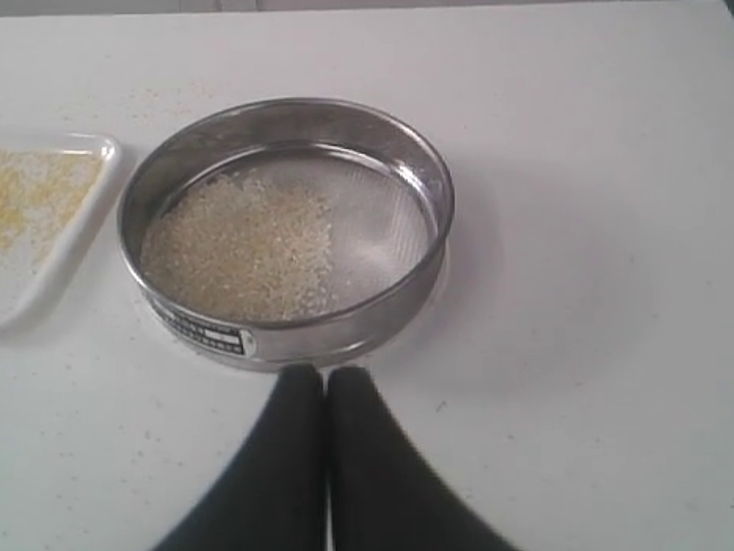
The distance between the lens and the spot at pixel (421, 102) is six hundred twelve millimetres.
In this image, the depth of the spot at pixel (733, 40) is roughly six hundred seventy millimetres.
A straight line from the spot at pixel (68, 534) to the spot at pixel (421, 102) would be three hundred ninety-nine millimetres long.
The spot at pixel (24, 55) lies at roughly six hundred sixty millimetres from the camera.
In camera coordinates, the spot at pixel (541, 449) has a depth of four hundred six millimetres.
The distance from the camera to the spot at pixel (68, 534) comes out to three hundred seventy-three millimetres.
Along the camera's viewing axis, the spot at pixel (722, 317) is four hundred sixty-six millimetres out.
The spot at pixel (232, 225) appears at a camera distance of five hundred seven millimetres.
